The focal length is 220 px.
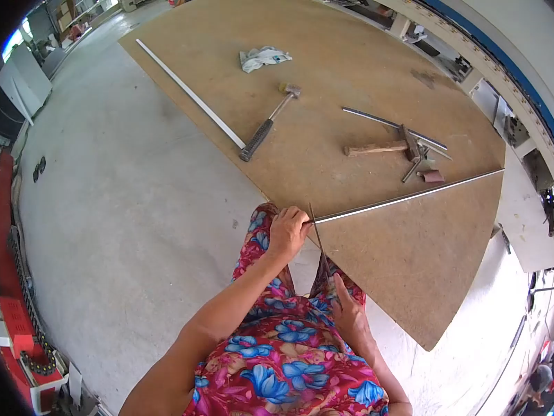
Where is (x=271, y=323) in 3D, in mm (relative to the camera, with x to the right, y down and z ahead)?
(-14, 221, 368)

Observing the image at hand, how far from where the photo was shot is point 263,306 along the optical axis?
0.423 meters

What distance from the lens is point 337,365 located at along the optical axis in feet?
0.803

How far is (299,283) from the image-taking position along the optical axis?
0.925 meters

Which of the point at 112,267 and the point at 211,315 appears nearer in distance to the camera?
the point at 211,315

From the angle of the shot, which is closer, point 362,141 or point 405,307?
point 405,307

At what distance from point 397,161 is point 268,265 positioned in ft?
1.520

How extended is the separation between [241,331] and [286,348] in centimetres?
14.1

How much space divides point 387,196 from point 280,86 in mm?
450

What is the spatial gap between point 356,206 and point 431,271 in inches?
11.33

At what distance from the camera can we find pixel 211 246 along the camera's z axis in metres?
0.980

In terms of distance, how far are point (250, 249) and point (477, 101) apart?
52.54 inches

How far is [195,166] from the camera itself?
1.112 metres

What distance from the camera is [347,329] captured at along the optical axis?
33.0cm

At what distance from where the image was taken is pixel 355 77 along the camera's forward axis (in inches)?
25.29

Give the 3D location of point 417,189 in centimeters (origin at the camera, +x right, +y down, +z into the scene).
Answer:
(40.1, -5.5, 51.6)

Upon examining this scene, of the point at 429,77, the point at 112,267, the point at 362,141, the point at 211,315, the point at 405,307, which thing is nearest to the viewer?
the point at 211,315

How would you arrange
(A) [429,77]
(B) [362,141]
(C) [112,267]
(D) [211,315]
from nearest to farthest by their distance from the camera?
(D) [211,315], (B) [362,141], (A) [429,77], (C) [112,267]

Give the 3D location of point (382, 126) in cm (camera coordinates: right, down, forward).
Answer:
(32.3, -25.4, 57.1)

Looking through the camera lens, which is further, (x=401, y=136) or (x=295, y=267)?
(x=295, y=267)

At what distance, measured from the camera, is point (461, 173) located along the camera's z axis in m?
0.533

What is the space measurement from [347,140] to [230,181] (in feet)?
2.287

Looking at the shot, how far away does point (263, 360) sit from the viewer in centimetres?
22.0
